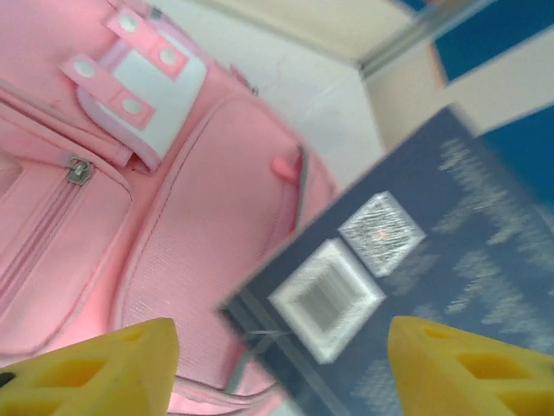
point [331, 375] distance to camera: 121 mm.
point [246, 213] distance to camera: 260 mm.
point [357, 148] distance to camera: 608 mm.
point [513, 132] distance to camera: 559 mm.
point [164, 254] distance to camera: 208 mm.
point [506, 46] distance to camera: 563 mm.
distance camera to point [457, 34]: 619 mm.
